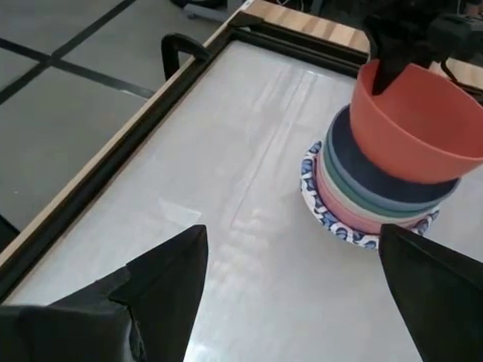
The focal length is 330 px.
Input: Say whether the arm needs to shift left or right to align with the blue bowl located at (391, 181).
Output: My answer: right.
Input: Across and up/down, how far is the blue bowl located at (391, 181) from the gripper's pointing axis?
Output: It's 12.2 centimeters right and 5.6 centimeters down in the gripper's frame.
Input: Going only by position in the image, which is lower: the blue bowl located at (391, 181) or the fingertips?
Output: In the image, the fingertips appear lower than the blue bowl located at (391, 181).
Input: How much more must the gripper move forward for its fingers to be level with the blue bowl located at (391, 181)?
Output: Something like 22.1 centimeters.
